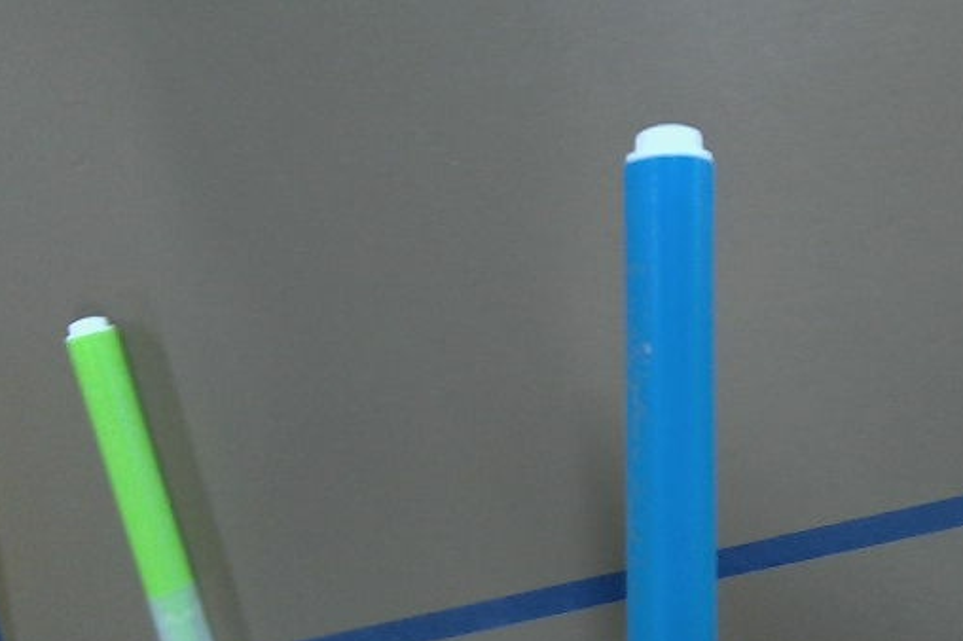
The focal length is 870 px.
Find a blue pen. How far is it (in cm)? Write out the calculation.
Position in the image: (670, 167)
Edge pixels: (629, 441), (714, 440)
Apparent size = √((714 − 629)² + (441 − 440)²) = 85 px
True size ≈ 1.4 cm
Distance = focal length × true size / apparent size = 870 × 1.4 / 85 = 14.3 cm
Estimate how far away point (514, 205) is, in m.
0.31
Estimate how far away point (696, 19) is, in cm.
30.7
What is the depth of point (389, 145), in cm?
31.1
